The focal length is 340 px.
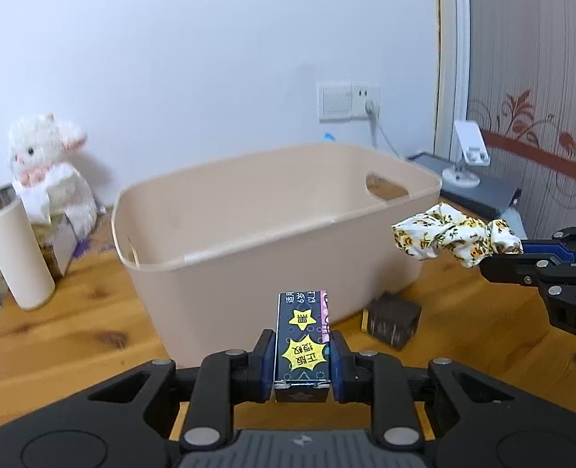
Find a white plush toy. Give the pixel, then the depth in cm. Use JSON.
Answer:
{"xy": [48, 169], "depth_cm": 44.5}

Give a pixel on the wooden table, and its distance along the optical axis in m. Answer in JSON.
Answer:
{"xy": [75, 324], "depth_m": 0.323}

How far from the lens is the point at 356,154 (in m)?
0.430

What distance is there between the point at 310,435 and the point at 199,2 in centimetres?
69.8

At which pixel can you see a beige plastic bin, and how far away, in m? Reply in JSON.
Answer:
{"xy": [275, 242], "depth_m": 0.221}

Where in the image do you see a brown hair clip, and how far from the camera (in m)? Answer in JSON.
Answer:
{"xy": [393, 324], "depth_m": 0.267}

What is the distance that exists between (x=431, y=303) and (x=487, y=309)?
0.208ft

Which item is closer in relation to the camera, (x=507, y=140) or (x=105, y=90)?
(x=105, y=90)

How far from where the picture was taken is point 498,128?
771mm

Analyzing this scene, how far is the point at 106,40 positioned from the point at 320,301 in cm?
62.3

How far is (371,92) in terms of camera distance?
2.538ft

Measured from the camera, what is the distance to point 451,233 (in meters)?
0.187

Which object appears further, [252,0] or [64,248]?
[252,0]

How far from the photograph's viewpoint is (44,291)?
355mm

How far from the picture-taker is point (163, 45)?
0.539 metres

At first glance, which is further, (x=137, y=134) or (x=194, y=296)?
(x=137, y=134)

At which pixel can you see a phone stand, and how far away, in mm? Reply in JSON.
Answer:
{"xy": [468, 155], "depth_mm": 666}

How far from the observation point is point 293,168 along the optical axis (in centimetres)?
43.7

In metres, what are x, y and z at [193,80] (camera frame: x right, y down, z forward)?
(-0.185, -0.301, 0.598)

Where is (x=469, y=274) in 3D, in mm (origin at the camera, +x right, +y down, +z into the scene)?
(217, 47, 363)

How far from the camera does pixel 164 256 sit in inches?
15.44

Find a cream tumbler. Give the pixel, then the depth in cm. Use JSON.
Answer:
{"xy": [16, 251], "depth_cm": 31.2}

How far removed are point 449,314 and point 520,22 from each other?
79.9 cm
